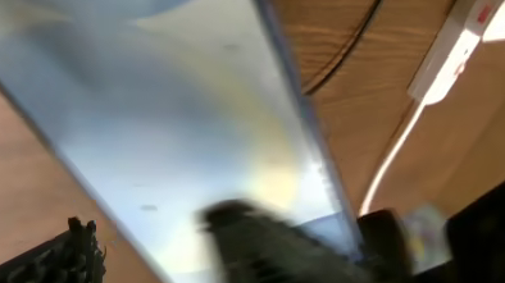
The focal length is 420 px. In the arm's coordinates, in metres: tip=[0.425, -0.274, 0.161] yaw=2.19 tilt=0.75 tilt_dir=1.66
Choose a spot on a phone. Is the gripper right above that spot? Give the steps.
Phone: pixel (114, 24)
Going straight down, the gripper lands at: (220, 155)
Error right in the picture ≈ -0.009 m
Error up in the picture ≈ 0.035 m
Picture right, in the arm's axes = (cos(yaw), sin(yaw)) = (cos(2.19), sin(2.19)) = (-0.580, 0.814)
Picture up, in the arm's axes = (-sin(yaw), cos(yaw)) = (-0.814, -0.580)
Move = error right * picture right + error up * picture up = -0.009 * (-0.580, 0.814) + 0.035 * (-0.814, -0.580) = (-0.023, -0.028) m
New position = tip + move = (0.425, -0.274) + (-0.023, -0.028) = (0.402, -0.302) m
Distance to move = sqrt((-0.023)^2 + (-0.028)^2) = 0.036 m
Lined up (within 0.02 m)? 0.036 >= 0.02, so no
